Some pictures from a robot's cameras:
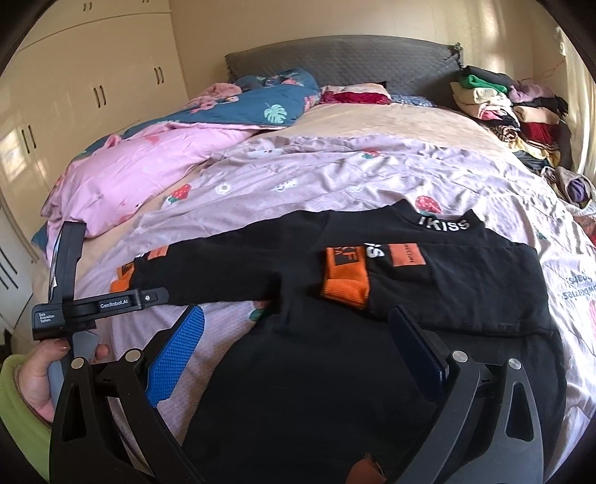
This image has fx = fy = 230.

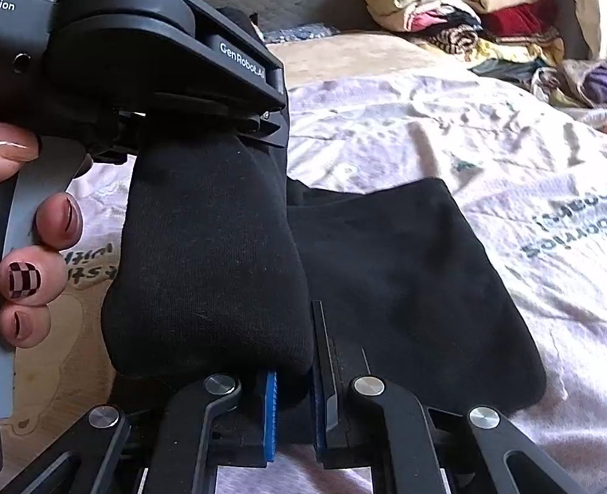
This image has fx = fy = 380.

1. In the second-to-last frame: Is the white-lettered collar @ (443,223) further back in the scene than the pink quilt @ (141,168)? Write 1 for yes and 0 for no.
0
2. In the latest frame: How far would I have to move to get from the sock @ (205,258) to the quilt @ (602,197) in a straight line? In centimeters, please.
Somewhere around 36.3 cm.
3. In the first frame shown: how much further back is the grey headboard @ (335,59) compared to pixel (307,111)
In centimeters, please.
Depth difference is 26.0 cm.
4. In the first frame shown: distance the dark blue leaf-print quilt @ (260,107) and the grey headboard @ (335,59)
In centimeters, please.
Just about 120.9 cm.
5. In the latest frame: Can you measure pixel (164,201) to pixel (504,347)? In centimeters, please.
Best guess: 17.0 cm.
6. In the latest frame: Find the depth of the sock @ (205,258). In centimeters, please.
Maybe 9.6 cm.
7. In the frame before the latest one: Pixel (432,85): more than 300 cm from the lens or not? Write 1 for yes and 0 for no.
0
